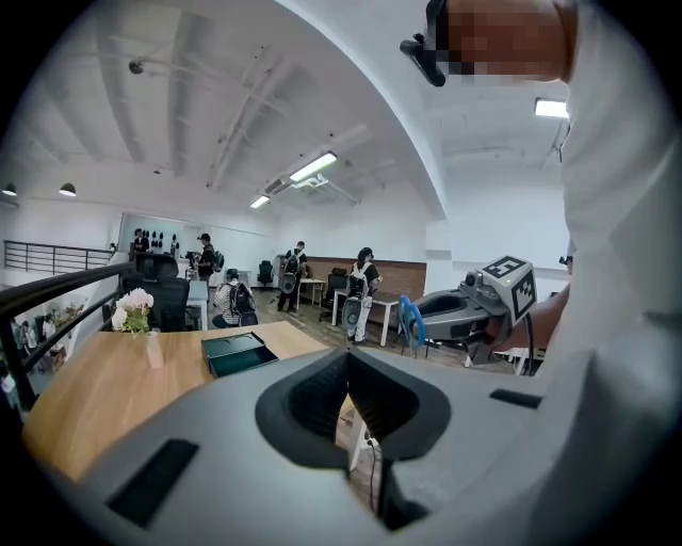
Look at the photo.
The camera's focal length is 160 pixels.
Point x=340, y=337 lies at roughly 2.5 meters from the camera.
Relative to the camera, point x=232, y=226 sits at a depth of 4.3 meters.
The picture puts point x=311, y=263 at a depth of 4.5 meters.
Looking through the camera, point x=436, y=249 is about 2.3 meters away.
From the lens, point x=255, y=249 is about 4.8 meters away.
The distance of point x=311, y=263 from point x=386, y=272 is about 2.2 meters.
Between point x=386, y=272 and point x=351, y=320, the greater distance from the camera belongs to point x=386, y=272.
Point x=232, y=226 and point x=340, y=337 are 4.6 meters apart.
